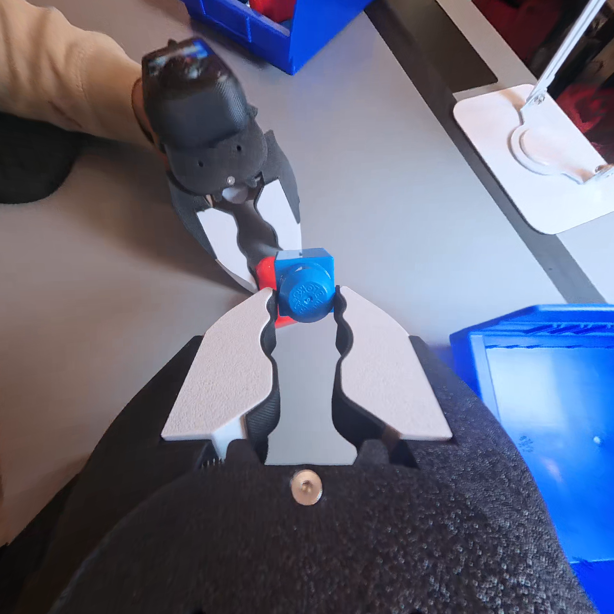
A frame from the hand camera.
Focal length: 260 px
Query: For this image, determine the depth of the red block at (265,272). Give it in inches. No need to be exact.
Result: 9 inches
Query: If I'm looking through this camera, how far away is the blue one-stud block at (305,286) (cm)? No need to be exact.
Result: 12 centimeters
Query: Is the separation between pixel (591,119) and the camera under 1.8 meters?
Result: yes
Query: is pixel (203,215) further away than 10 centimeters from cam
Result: yes
